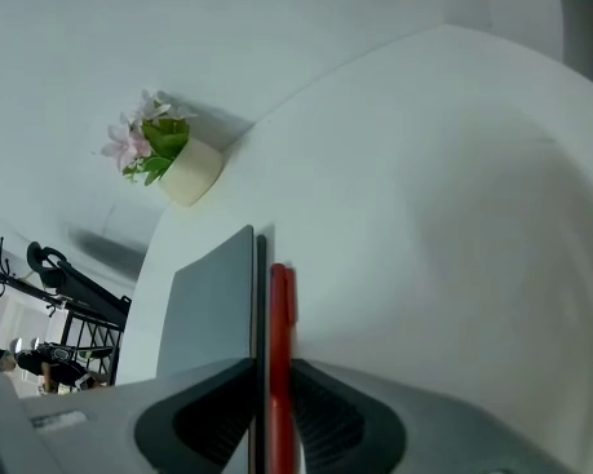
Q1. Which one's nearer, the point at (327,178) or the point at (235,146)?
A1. the point at (327,178)

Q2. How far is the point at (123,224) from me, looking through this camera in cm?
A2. approx. 57.8 centimeters

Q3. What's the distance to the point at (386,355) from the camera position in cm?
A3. approx. 8.5 centimeters

